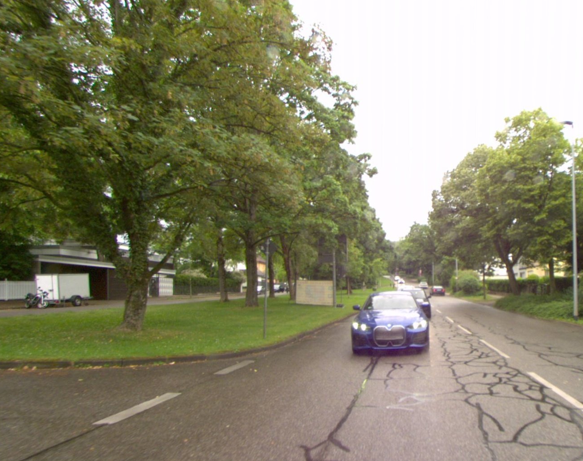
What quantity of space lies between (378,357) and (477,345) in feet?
10.00

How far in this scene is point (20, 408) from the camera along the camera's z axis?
677 cm

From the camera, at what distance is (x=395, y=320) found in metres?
8.96

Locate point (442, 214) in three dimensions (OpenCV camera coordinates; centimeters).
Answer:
(1148, -138, 2961)

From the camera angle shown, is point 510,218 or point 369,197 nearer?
point 510,218

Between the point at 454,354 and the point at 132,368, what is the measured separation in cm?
694

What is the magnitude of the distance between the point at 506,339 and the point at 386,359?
4633 millimetres

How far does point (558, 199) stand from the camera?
61.2 feet

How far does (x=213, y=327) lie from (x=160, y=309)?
335 inches

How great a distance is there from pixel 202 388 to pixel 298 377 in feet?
5.50

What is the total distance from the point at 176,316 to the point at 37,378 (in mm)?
11442

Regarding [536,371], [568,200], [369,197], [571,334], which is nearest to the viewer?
[536,371]

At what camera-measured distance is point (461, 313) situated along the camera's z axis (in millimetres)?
21028

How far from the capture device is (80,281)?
101 ft

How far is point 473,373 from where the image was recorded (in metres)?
6.85

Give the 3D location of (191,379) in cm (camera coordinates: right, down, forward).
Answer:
(-179, 287, 830)

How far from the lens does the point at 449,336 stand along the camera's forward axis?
12.1 meters

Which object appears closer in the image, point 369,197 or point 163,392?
point 163,392

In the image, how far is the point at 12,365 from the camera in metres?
9.30

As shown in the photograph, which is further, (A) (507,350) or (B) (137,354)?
(B) (137,354)

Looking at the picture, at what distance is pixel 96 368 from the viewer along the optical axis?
9.00 m

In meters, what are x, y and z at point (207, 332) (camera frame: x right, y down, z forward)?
(-2.66, 3.50, 14.97)

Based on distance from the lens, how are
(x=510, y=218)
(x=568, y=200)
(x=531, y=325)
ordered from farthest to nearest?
(x=510, y=218) → (x=568, y=200) → (x=531, y=325)
